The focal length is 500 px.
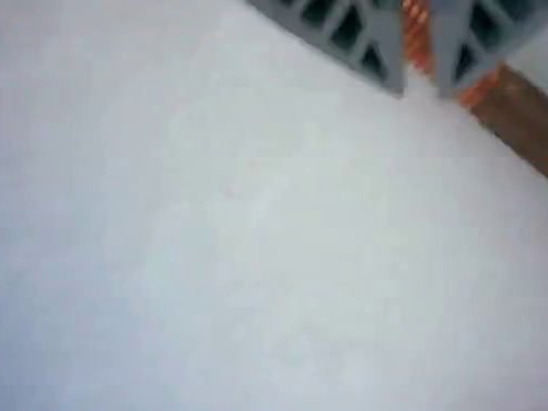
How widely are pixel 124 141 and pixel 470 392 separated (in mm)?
141

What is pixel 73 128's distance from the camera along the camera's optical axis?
180 millimetres

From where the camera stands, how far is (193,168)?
6.91 inches

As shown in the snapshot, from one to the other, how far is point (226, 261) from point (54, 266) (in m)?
0.06

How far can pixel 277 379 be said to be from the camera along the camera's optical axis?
157 mm

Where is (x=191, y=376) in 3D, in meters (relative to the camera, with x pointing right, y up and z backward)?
(-0.026, -0.054, -0.158)

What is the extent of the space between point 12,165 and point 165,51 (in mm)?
70

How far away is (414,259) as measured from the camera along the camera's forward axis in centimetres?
16.7

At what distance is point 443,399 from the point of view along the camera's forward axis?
15.6 centimetres

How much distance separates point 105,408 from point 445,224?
12.4 cm

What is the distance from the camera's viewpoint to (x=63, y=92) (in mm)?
184

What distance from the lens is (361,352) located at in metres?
0.16

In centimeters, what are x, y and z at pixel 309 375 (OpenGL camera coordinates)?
(1.1, -5.3, -15.8)

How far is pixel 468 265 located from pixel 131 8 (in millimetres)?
157

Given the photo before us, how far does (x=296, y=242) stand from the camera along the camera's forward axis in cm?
16.9

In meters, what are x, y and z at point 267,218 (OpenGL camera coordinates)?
(-0.002, -0.004, -0.171)

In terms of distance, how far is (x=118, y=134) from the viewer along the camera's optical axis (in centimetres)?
17.9

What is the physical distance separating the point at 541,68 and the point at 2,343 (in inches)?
8.28
